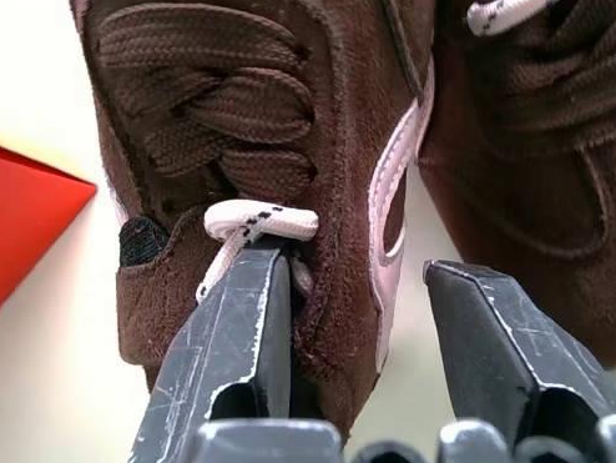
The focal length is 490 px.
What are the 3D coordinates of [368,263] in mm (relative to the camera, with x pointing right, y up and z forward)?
(13, -7, 103)

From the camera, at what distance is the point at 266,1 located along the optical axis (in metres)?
0.091

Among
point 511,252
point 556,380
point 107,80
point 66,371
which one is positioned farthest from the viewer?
point 66,371

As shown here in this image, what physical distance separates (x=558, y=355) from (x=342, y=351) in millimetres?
46

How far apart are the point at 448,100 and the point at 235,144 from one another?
0.216 feet

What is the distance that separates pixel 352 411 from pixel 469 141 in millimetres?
77

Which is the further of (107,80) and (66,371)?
(66,371)

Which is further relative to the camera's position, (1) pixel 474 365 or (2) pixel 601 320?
(2) pixel 601 320

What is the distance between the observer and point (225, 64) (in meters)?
0.092

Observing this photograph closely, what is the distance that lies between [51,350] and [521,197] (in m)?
0.186

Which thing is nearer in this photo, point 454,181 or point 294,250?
point 294,250

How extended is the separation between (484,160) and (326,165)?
0.056m

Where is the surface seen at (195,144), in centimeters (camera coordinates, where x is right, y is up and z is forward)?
(-2.2, 1.7, 9.9)

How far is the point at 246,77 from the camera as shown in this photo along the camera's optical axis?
0.093 metres

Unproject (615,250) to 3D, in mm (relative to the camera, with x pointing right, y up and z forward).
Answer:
(75, -5, 116)

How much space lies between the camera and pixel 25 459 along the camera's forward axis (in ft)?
0.640

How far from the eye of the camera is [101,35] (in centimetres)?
9.4

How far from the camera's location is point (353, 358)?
0.105m

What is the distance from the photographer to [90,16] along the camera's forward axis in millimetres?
95

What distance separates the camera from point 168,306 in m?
0.109

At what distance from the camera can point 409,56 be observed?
0.347 feet

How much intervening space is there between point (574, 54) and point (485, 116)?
2.4cm

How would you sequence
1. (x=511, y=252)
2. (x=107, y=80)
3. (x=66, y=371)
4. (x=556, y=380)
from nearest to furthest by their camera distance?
(x=556, y=380) < (x=107, y=80) < (x=511, y=252) < (x=66, y=371)
